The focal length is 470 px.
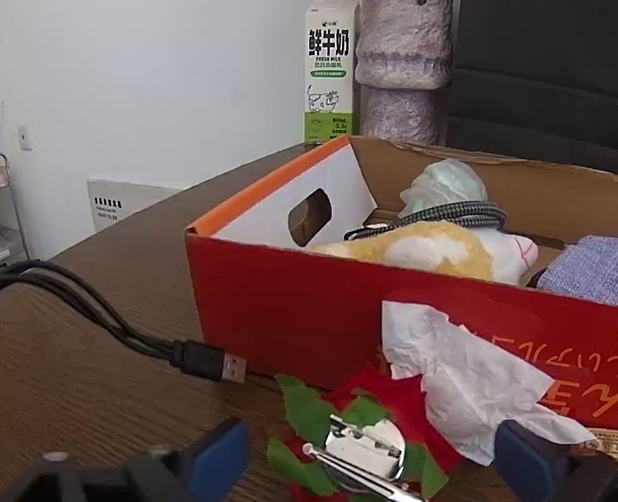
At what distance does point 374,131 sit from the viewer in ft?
2.11

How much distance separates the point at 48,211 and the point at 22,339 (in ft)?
4.42

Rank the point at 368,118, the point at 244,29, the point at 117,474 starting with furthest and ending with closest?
the point at 244,29, the point at 368,118, the point at 117,474

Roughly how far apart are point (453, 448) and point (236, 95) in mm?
835

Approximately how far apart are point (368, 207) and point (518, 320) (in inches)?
9.61

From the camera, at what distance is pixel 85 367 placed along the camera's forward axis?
0.24m

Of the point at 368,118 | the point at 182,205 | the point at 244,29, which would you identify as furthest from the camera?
the point at 244,29

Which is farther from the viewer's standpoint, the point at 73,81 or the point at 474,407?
the point at 73,81

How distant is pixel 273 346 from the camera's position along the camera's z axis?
211 millimetres

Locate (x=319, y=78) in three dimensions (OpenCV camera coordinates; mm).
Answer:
(9, -252, 663)

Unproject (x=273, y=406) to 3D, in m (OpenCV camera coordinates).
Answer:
(-0.017, 0.070, 0.207)

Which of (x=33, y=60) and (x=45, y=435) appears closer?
(x=45, y=435)

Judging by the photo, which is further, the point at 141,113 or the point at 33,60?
the point at 33,60

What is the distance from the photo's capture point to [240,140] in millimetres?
904

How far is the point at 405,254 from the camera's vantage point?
186 mm

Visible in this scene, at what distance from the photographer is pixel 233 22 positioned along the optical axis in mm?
817

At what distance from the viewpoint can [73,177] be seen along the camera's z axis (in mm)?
1263

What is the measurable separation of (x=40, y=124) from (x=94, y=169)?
32.3 centimetres

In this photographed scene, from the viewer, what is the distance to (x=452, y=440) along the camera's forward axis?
14.8cm

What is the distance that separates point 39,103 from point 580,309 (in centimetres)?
152.4

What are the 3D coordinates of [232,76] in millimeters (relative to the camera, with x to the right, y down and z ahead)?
(-152, -336, 862)

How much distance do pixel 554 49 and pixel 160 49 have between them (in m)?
0.78

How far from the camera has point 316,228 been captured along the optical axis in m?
0.32
